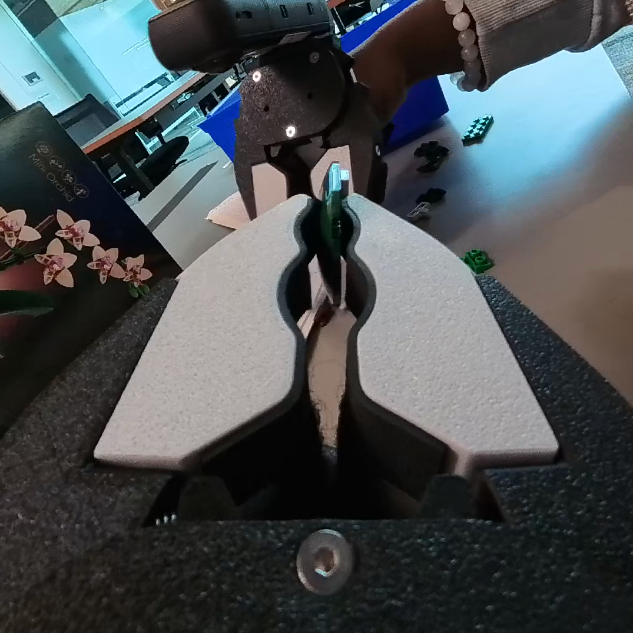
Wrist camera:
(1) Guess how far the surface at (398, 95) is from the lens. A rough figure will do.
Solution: Estimated at 28cm.
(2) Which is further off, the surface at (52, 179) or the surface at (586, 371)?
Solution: The surface at (52, 179) is the more distant one.
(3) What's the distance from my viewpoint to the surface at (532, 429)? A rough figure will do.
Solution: The camera is 7cm from the surface at (532, 429).
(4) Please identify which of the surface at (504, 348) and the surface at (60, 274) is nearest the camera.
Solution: The surface at (504, 348) sits closer.
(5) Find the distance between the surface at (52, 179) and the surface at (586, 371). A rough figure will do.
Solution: Roughly 39cm in a straight line.
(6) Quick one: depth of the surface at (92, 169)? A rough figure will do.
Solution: About 38cm from the camera.
